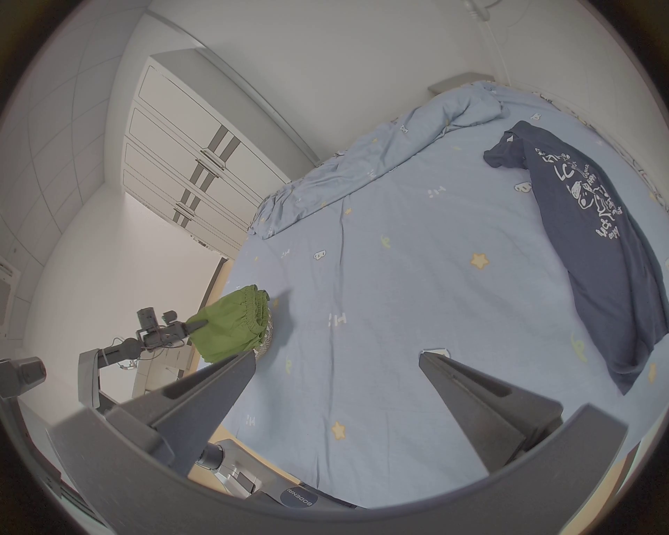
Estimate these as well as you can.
[request] Find the real distance, not the image one, between pixel column 461, row 187 and pixel column 486, row 264. Answer in a sentence.
[reply] Taking depth into account, pixel column 461, row 187 and pixel column 486, row 264 are 9.3 inches apart.
[request] Which one is more distant from the lens: pixel column 303, row 339 or pixel column 486, row 264? Answer in a sentence.
[reply] Of pixel column 303, row 339 and pixel column 486, row 264, the more distant from the viewpoint is pixel column 303, row 339.
[request] Between pixel column 292, row 421 and pixel column 265, row 310, which is further from where the shot was taken? Answer in a sentence.
[reply] Of pixel column 265, row 310 and pixel column 292, row 421, the one sitting further away is pixel column 265, row 310.
[request] Which is closer to the camera if you compare pixel column 237, row 177 and pixel column 461, row 187? Answer in a sentence.
[reply] In the depth comparison of pixel column 237, row 177 and pixel column 461, row 187, the closer one is pixel column 461, row 187.
[request] How much distance lies between pixel column 265, row 310 and pixel column 237, row 177, point to point? Answer in a sentence.
[reply] The direct distance between pixel column 265, row 310 and pixel column 237, row 177 works out to 50.0 inches.
[request] Distance between pixel column 400, row 299 and pixel column 292, row 421 please
Reply in plain English.
[reply] Straight-line distance, pixel column 400, row 299 to pixel column 292, row 421: 15.0 inches.
